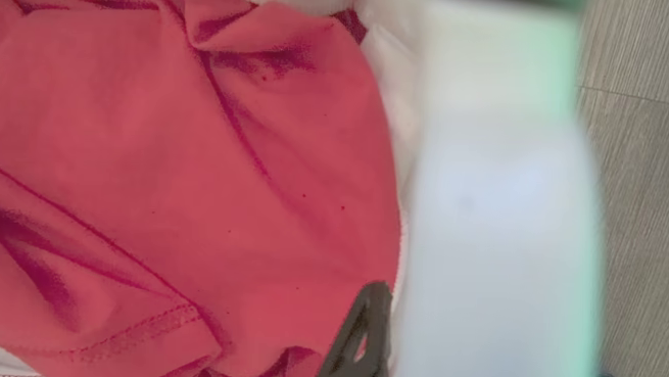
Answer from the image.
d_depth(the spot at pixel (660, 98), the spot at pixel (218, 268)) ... 18.2 centimetres
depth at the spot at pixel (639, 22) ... 34.6 centimetres
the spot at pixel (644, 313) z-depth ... 37.9 centimetres
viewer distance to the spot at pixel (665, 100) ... 35.1 centimetres
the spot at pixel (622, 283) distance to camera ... 37.9 centimetres
